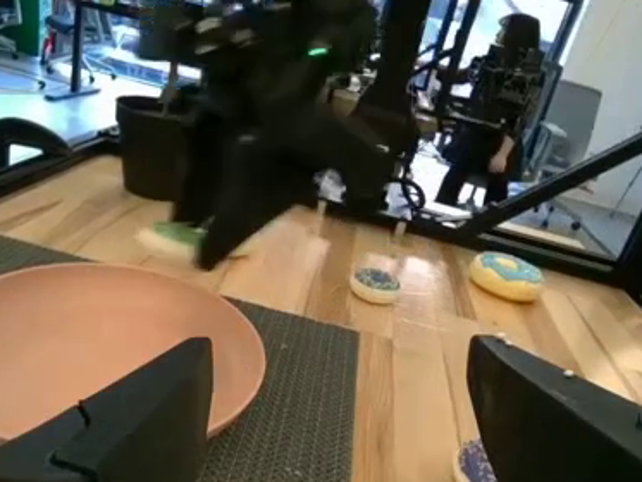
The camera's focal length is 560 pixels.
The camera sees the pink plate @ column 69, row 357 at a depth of 33.7 centimetres.
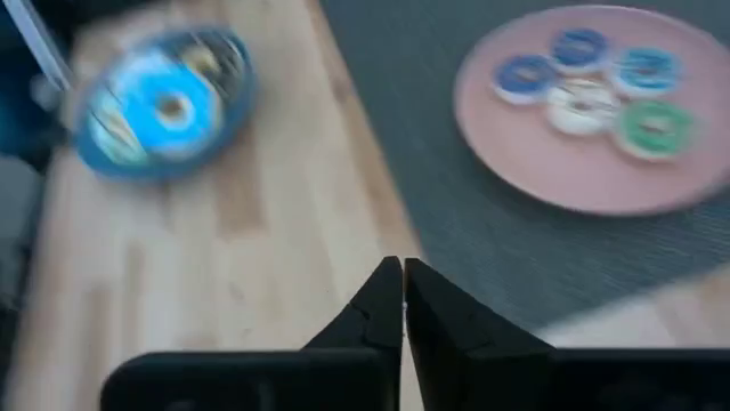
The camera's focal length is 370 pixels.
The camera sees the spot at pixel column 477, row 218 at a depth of 28.2 centimetres.
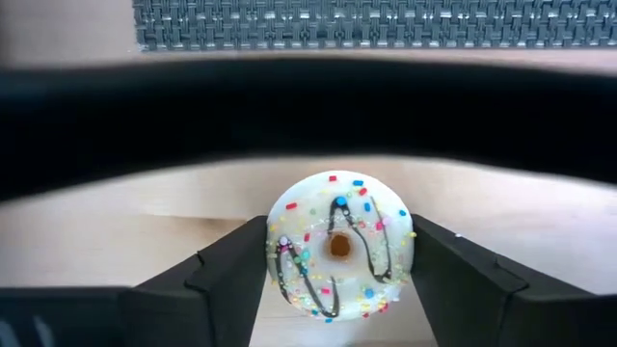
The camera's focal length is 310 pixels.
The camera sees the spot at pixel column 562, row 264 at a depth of 12.2 centimetres.
